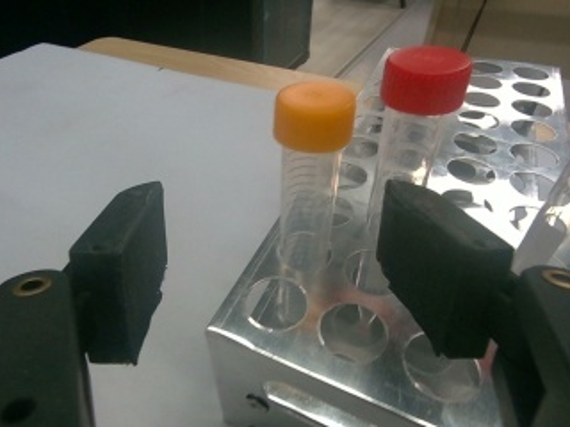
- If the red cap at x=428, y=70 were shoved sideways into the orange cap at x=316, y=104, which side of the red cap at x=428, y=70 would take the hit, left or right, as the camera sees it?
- Left.
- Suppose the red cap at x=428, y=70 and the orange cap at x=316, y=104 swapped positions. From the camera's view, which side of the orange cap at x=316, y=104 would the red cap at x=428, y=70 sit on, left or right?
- Left.
